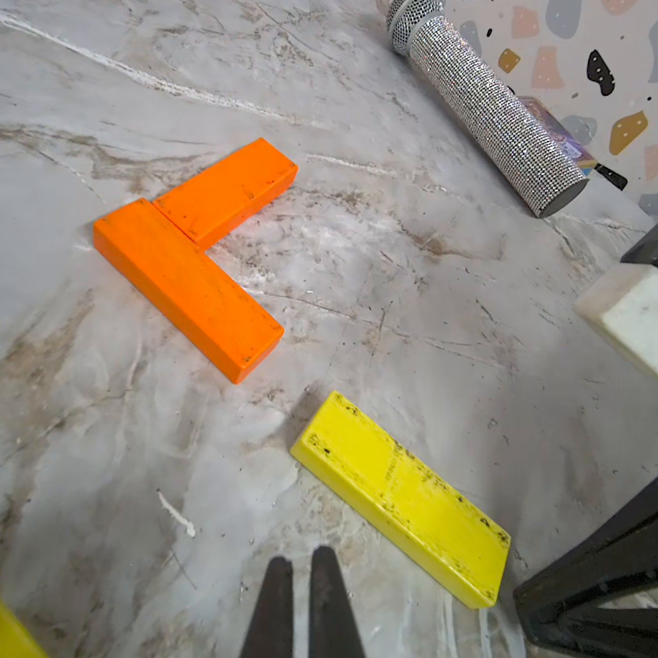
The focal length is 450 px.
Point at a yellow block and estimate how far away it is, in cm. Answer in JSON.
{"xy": [446, 534], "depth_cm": 17.0}
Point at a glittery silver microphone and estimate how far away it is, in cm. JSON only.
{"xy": [499, 121], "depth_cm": 34.7}
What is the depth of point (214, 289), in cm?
19.3
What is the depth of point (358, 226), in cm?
27.1
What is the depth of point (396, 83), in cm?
39.1
